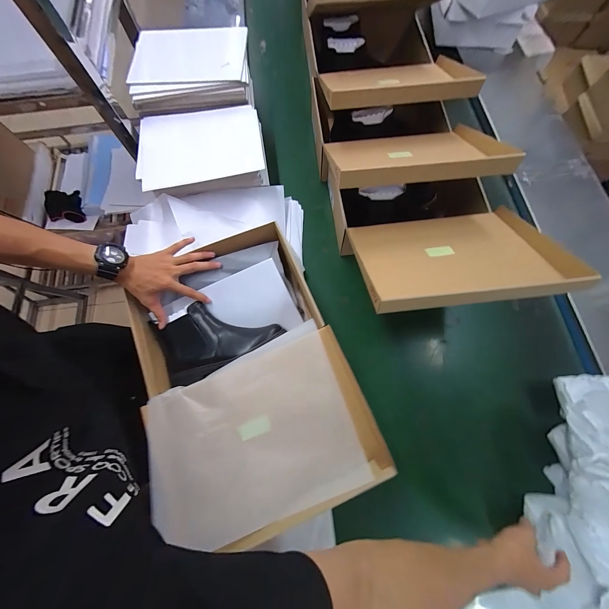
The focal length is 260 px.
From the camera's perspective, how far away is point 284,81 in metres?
1.054

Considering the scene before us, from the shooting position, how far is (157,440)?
42.4cm

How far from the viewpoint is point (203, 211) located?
2.212ft

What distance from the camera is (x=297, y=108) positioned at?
1.149 metres

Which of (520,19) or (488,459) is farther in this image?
(520,19)

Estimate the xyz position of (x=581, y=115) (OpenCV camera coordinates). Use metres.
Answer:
(1.237, -0.846, 1.147)

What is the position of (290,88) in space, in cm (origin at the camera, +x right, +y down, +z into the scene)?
(-6.1, -90.2, 107.3)

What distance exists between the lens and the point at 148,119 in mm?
711

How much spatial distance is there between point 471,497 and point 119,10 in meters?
1.640

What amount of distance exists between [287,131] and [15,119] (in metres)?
1.108

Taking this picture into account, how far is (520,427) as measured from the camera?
24.30 inches

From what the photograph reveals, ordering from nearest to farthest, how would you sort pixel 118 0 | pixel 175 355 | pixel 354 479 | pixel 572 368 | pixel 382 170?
pixel 354 479 → pixel 382 170 → pixel 175 355 → pixel 572 368 → pixel 118 0

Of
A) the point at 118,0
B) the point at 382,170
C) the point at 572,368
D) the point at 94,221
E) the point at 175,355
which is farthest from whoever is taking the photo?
the point at 94,221

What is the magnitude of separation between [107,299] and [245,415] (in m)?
1.505

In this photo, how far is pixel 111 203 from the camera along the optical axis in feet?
3.168

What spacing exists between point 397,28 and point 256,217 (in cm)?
76.1

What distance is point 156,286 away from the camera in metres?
0.494

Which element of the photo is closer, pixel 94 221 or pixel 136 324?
pixel 136 324

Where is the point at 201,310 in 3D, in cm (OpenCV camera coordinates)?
(-21.9, 1.3, 54.3)

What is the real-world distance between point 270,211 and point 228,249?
21.5 centimetres

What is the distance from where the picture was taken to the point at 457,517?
54.5 centimetres

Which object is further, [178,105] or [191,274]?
[178,105]

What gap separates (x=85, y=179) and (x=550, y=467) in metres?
1.964
